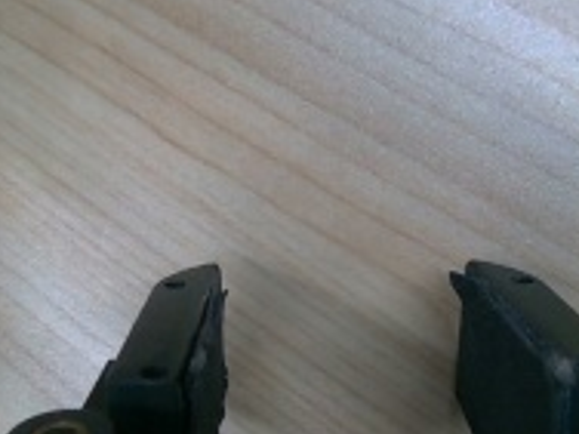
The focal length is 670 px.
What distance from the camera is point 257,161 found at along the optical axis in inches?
4.39

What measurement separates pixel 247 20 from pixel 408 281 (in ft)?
0.165

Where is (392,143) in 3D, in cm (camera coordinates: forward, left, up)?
(11.1, -1.7, 1.2)

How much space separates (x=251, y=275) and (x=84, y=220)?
0.029 metres

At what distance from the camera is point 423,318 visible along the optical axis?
11.1cm

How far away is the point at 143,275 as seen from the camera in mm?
111

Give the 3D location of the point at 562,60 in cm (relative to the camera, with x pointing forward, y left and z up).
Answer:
(11.2, -4.5, 2.6)

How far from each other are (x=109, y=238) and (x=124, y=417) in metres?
0.050

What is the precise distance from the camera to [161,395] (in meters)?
0.065

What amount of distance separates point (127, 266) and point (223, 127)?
2.8 cm

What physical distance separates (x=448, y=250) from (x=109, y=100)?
0.201 feet

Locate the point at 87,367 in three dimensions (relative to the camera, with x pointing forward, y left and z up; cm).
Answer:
(11.1, 3.4, -2.5)

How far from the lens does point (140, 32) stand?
11.2cm

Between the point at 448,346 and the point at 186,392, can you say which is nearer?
the point at 186,392

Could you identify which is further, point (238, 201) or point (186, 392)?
point (238, 201)

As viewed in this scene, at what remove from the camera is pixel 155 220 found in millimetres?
111

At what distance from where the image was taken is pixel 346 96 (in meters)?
0.112

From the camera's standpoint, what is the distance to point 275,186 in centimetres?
11.1

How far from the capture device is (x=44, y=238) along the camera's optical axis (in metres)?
0.111
